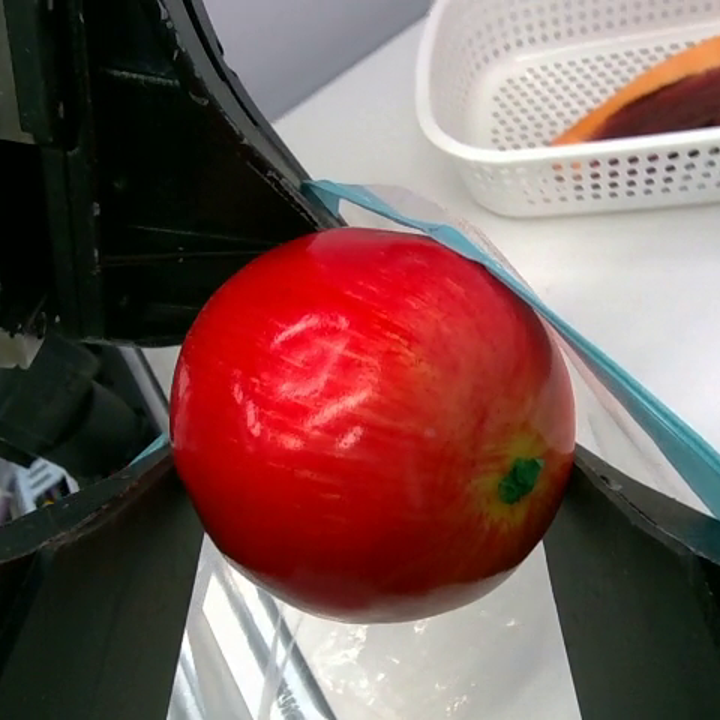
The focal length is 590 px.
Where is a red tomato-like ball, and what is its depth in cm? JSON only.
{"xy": [375, 426], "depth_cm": 9.3}
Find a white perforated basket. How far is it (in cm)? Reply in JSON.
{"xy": [512, 71], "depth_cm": 53.2}
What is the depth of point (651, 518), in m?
0.09
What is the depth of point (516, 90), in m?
0.52
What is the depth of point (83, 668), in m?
0.08
